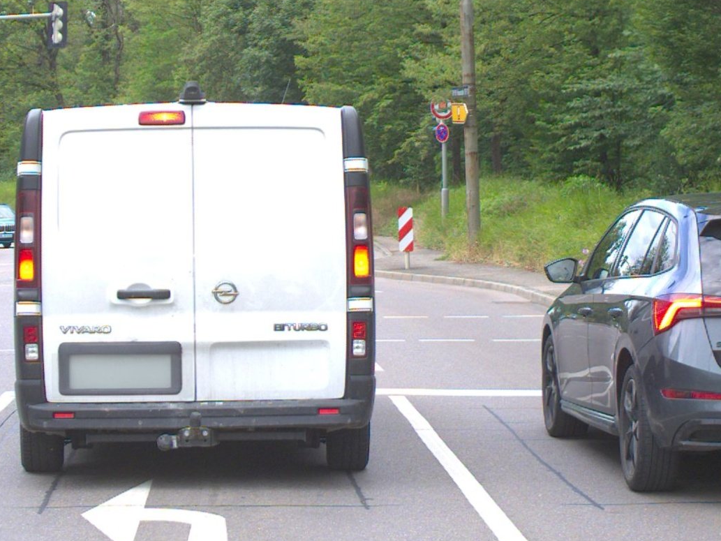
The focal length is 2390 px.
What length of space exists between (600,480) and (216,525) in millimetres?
2653

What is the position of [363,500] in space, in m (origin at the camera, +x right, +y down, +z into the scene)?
(0.01, 1.13, 11.89)

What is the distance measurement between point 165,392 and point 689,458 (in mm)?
2568

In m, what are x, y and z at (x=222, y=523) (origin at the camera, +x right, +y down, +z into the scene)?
(-0.63, 1.14, 10.89)

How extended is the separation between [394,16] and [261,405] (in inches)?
2540

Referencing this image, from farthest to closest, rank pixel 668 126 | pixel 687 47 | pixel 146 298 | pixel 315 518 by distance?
pixel 668 126 → pixel 687 47 → pixel 146 298 → pixel 315 518

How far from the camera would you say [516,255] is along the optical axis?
136ft

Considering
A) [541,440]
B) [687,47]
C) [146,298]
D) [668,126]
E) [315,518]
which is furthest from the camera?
[668,126]

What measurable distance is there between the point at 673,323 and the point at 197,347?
7.67 ft

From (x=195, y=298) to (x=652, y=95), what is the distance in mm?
36819

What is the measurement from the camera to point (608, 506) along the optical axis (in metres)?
11.5

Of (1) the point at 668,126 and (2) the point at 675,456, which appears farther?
(1) the point at 668,126

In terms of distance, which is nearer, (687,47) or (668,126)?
(687,47)

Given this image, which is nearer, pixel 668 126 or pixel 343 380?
pixel 343 380

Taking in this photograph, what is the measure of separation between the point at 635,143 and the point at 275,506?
38263mm

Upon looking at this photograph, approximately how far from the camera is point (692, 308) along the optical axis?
36.6 feet

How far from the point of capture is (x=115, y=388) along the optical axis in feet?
38.4

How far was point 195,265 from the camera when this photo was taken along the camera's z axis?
11875 mm

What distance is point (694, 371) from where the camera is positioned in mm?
11030

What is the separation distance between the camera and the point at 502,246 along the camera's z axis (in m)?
42.6

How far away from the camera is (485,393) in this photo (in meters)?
17.9

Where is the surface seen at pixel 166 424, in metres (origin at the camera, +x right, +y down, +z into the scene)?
(-0.96, 0.76, 11.78)

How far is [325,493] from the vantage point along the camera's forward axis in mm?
11908
